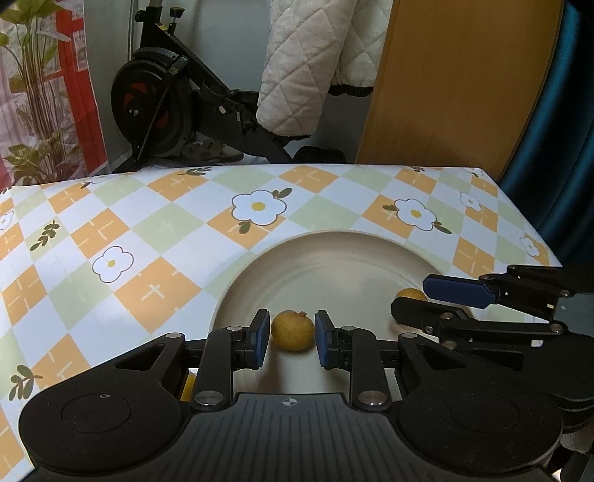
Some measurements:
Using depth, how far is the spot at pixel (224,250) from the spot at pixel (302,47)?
They're about 51.3 cm apart.

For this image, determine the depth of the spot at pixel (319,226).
27.0 cm, roughly.

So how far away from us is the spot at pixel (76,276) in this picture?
19.9 cm from the camera.

